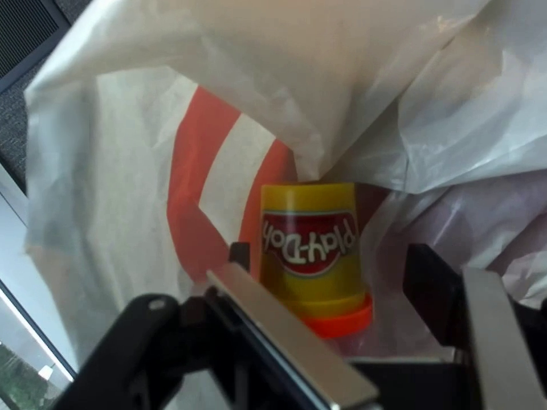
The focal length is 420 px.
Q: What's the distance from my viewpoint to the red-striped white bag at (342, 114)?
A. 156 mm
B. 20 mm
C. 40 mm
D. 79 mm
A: A
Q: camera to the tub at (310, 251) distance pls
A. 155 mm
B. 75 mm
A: A
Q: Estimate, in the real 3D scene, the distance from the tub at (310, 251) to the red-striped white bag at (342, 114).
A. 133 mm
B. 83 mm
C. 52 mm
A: C
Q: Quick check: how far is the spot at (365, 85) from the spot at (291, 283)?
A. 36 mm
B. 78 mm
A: B
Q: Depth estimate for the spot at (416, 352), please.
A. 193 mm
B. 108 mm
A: A
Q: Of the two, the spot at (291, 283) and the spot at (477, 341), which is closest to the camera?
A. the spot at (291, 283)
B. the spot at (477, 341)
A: B
